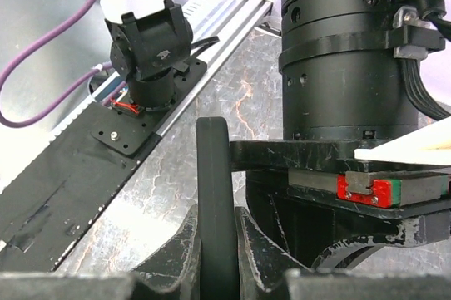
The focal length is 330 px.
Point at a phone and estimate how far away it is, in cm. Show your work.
Location: (214, 164)
Opposite edges: (198, 217), (233, 217)
Size in pixels = 233 − 198 = 35 px
Physical size ≈ 1.2 cm
Distance from the camera = focal length × physical size ÷ size in pixels = 330 × 1.2 ÷ 35 = 11.3 cm
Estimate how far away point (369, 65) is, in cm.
11.8
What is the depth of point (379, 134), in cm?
12.0
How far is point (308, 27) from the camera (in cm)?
12.6
